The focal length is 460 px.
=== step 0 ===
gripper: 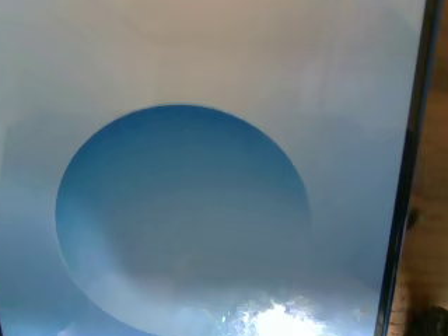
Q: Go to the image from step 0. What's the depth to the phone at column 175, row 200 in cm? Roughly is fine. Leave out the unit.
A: 8
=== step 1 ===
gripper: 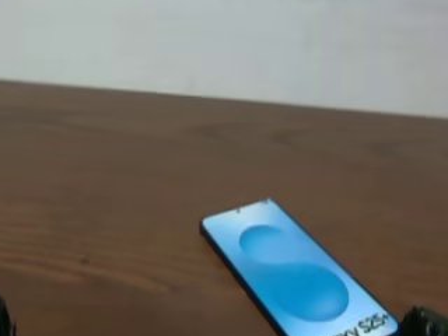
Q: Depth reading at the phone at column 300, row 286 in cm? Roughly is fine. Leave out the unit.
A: 32
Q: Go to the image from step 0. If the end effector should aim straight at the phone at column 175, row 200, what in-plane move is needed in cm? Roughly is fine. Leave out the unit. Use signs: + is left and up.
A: [0, 3]
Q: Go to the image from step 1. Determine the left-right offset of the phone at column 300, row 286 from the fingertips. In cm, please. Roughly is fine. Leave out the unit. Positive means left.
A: -7
